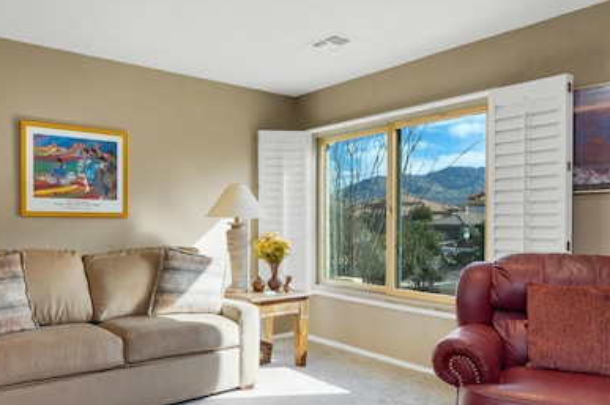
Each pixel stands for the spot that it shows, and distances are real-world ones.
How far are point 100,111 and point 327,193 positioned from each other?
2.17 metres

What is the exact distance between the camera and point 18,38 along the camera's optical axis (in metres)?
3.74

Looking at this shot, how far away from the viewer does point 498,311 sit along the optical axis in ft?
8.66

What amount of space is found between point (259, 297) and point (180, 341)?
0.95m

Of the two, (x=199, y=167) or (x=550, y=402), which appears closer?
(x=550, y=402)

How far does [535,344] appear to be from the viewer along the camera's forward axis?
231 centimetres

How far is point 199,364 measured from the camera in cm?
329

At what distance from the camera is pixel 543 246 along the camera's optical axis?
10.4 ft

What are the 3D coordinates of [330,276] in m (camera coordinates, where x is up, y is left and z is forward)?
(-0.75, -0.25, 5.07)

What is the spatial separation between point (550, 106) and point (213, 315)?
260cm

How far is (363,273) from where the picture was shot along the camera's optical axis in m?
4.73

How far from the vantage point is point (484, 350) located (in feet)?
6.97

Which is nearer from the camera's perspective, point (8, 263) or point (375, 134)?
point (8, 263)

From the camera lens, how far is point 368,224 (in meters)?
4.70

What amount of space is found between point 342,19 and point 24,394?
288 cm

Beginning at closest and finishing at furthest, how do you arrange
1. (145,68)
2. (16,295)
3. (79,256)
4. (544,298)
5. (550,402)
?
(550,402)
(544,298)
(16,295)
(79,256)
(145,68)

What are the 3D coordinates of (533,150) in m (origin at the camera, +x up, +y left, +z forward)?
(0.32, -1.43, 3.25)

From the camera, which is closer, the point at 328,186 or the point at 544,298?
the point at 544,298

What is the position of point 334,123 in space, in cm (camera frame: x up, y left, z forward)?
(72, -28, 486)

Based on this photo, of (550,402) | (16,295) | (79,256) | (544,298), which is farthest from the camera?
(79,256)

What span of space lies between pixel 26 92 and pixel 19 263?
4.44 feet

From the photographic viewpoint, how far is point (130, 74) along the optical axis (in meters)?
4.31

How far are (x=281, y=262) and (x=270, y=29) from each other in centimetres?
190
